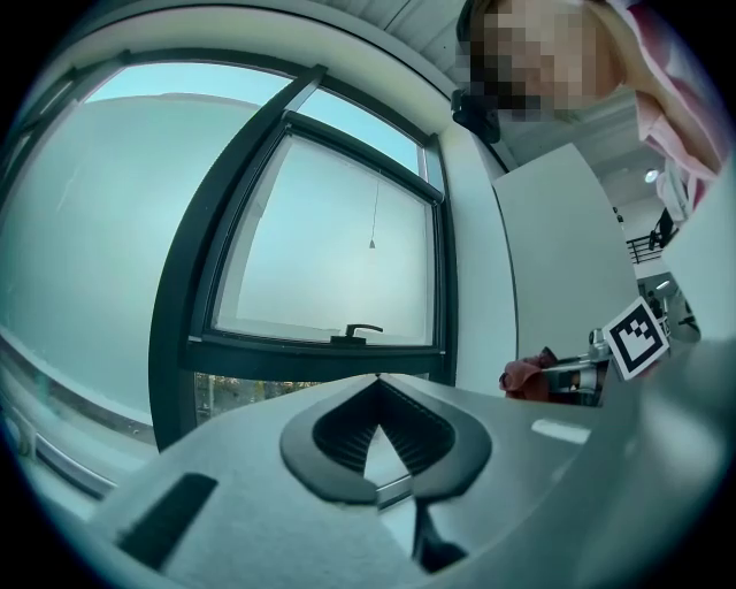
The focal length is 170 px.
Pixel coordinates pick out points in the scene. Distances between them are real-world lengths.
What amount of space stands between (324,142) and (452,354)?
1.003m

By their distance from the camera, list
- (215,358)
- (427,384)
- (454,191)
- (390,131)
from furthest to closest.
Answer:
(390,131) → (454,191) → (215,358) → (427,384)

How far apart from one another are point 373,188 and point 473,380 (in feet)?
3.054

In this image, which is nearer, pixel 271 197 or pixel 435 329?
pixel 271 197

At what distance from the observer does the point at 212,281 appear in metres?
0.319

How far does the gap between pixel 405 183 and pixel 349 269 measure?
51.5 centimetres

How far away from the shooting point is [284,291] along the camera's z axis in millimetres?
480

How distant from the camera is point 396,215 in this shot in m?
0.777

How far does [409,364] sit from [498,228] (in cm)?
65.9

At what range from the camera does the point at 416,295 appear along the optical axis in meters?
0.761

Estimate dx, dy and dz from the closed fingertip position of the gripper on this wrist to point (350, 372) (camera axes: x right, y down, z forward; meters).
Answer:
(-0.073, 0.186, 0.368)

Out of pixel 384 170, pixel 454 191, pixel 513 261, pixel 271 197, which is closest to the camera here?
pixel 271 197

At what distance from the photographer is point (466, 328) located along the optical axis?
67.7 centimetres

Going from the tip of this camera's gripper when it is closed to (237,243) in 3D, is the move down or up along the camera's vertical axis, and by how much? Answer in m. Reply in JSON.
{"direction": "up", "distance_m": 0.189}

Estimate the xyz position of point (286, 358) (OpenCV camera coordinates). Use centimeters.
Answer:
(-21.3, 17.0, 39.2)

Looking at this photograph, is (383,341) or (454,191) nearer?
(383,341)

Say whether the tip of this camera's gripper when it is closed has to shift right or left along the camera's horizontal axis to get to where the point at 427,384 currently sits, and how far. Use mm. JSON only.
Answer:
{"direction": "right", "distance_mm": 24}

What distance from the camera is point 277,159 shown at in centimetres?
50.9

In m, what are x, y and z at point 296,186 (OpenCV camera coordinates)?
(-0.273, -0.370, 0.542)

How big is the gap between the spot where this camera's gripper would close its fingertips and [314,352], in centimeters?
36.8

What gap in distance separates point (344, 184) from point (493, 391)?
100.0 cm

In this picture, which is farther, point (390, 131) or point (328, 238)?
point (390, 131)

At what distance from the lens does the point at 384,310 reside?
0.657 metres

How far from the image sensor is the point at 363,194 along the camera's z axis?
697 mm

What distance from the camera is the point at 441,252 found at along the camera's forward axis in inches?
30.57

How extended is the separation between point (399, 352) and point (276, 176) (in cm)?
75.3

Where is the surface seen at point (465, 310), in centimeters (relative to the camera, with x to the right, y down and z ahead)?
(40.0, 8.6, 69.9)
